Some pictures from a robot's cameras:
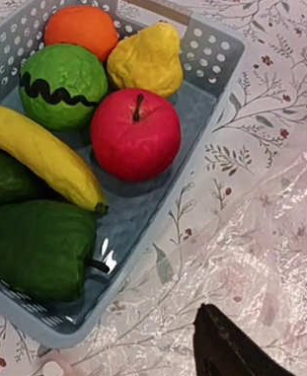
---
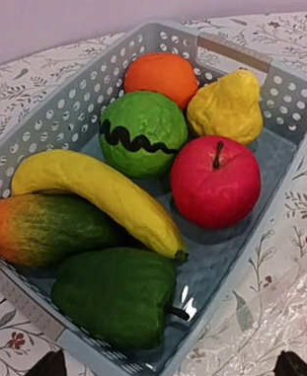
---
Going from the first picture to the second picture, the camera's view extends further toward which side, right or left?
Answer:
left
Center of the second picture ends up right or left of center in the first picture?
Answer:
left
